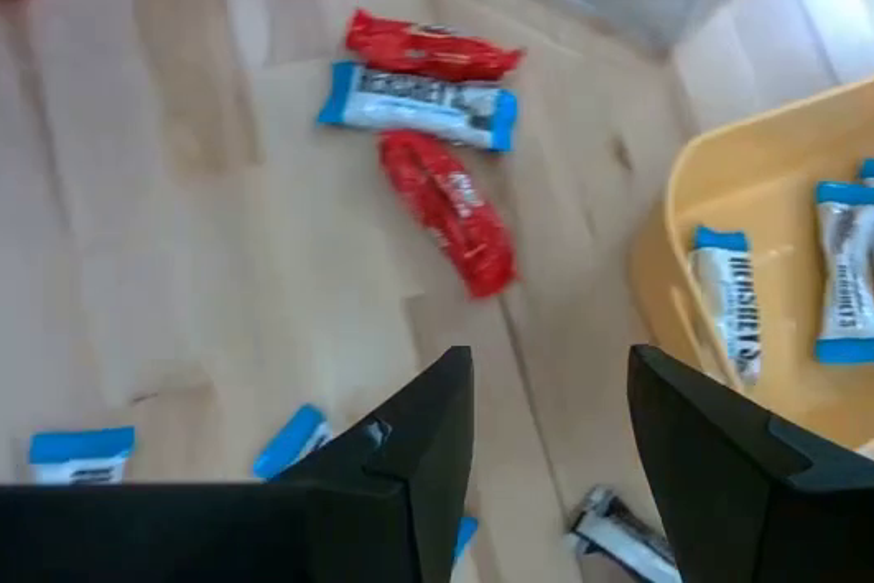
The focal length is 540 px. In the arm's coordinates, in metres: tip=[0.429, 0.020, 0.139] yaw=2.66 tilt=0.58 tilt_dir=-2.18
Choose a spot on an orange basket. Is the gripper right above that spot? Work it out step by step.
Orange basket: at (813, 402)
Where the gripper would land: (512, 390)
Error right in the image ≈ 0.149 m
Error up in the image ≈ -0.006 m
Image right, in the arm's axes = (cos(yaw), sin(yaw)) = (cos(2.66), sin(2.66)) = (-0.886, 0.463)
Image up, in the arm's axes = (-sin(yaw), cos(yaw)) = (-0.463, -0.886)
Move = error right × image right + error up × image up = 0.149 × (-0.886, 0.463) + (-0.006) × (-0.463, -0.886) = (-0.129, 0.074) m
Goal = tip + move = (0.429, 0.020) + (-0.129, 0.074) = (0.300, 0.094) m
Length of the move = √((-0.129)² + 0.074²) = 0.149 m
Lined up (within 0.02 m)? 0.149 ≥ 0.02, so no
